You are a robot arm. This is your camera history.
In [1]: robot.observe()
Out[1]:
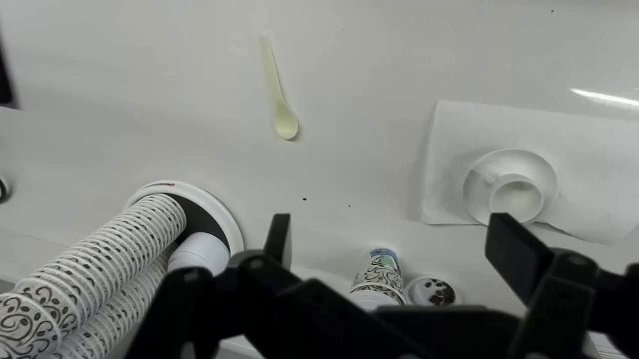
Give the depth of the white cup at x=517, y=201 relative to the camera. ~47.4 centimeters
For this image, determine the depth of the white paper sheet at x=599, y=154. ~46.3 centimeters
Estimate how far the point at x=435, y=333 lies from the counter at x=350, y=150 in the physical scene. ~45.9 centimeters
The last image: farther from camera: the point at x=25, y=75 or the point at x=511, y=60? the point at x=25, y=75
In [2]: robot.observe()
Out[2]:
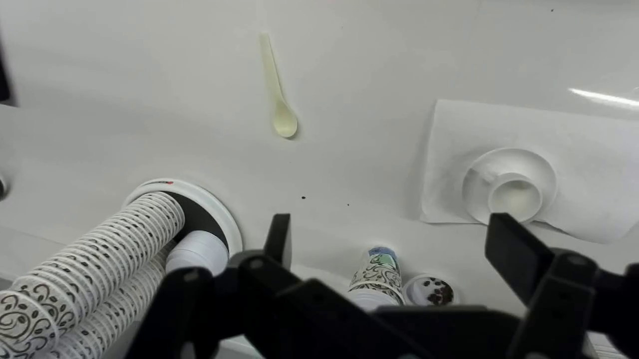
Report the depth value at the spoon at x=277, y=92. ~52.7 centimeters
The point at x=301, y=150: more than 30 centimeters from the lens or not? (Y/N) Y
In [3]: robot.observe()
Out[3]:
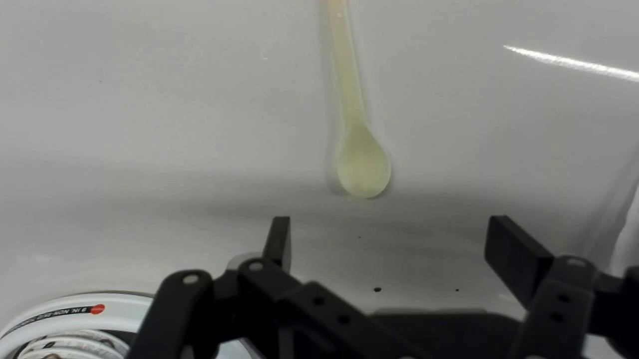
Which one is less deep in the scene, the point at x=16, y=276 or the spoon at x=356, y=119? the spoon at x=356, y=119
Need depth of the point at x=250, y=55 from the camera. ~21.7 centimeters
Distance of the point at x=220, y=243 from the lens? ~28.5 centimeters
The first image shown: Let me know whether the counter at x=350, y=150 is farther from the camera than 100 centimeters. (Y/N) N
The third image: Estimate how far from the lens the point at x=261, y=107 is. ~23.4 centimeters
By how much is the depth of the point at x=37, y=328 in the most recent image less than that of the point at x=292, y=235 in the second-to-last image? 35.6 centimeters
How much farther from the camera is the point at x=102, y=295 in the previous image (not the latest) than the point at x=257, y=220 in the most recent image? 19.9 centimeters
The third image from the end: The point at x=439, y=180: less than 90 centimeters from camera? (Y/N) Y
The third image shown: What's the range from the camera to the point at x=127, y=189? ~25.8 centimeters
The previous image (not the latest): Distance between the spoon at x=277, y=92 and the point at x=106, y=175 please ~37.6 centimeters
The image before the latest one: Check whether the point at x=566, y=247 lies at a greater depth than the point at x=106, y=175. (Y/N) N
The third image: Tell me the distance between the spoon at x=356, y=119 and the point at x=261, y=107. ~6.1 centimeters
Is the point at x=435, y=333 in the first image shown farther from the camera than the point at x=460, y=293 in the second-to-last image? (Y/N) N
